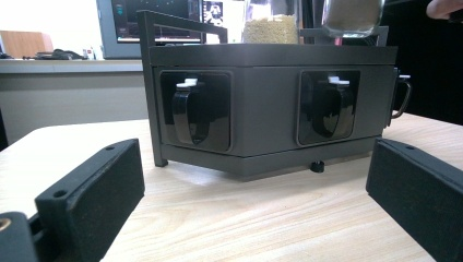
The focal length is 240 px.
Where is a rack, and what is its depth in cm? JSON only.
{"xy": [262, 109], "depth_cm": 27.2}
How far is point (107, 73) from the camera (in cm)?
144.9
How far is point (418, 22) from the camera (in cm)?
122.5
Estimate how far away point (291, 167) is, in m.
0.34
